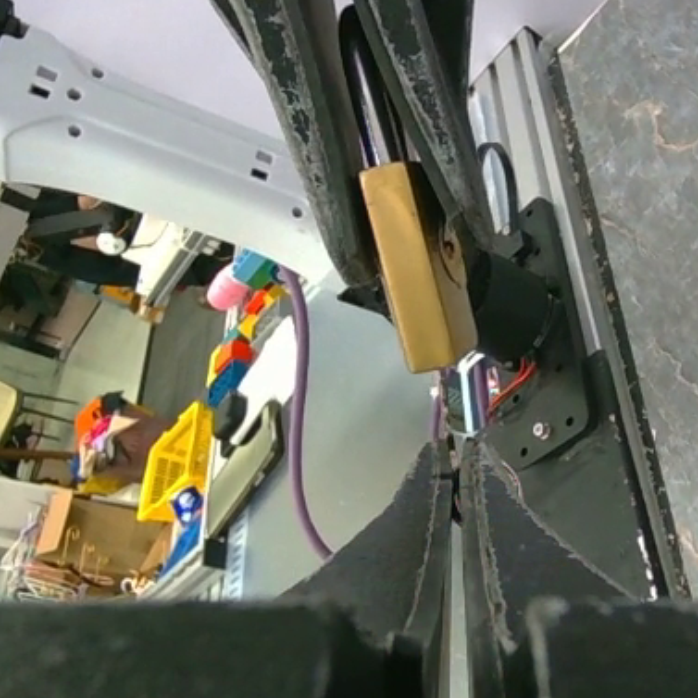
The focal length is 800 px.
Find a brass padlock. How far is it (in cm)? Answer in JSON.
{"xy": [419, 243], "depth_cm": 11.6}
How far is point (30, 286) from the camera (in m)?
5.58
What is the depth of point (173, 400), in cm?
397.7
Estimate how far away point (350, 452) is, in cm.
69.1
